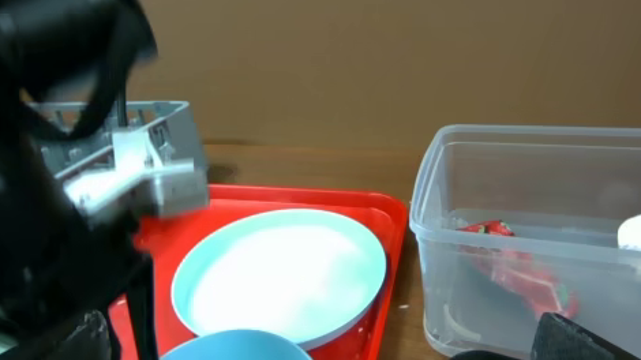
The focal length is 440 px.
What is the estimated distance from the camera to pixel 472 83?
0.55 m

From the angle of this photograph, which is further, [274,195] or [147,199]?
[274,195]

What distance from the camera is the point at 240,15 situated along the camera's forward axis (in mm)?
619

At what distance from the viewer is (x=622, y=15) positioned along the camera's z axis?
18.39 inches

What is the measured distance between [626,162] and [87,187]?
1.315 feet

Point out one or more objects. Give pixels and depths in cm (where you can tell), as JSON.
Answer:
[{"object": "clear tub", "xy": [570, 199]}, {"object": "red wrapper", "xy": [518, 272], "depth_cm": 25.8}]

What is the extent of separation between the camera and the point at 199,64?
0.68m

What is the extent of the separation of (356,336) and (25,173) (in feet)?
0.80

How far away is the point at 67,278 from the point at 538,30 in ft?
1.71

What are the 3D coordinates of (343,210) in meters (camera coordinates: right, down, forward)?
(0.025, 0.034, 0.494)

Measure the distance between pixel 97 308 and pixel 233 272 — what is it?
22.2cm

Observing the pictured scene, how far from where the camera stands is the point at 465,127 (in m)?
0.41

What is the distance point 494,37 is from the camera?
520 millimetres

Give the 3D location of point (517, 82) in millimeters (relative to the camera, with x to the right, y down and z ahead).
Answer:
(240, -119, 535)

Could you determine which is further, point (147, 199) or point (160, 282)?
point (160, 282)

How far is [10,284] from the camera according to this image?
0.553 ft

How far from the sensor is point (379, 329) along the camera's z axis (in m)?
0.32

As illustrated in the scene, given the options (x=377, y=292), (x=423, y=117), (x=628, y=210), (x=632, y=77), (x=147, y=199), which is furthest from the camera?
(x=423, y=117)
